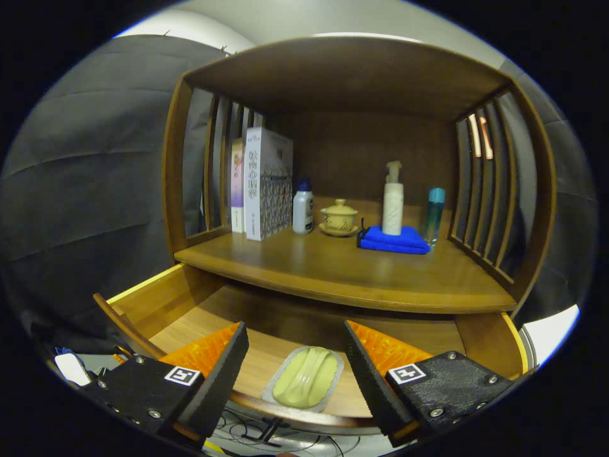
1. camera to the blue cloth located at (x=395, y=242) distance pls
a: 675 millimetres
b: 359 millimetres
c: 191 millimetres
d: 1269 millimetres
b: 359 millimetres
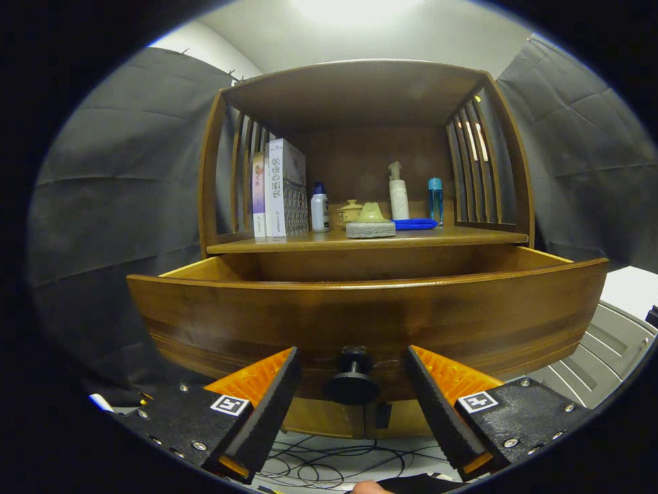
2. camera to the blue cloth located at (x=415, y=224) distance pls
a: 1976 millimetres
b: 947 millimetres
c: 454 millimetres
c: 454 millimetres
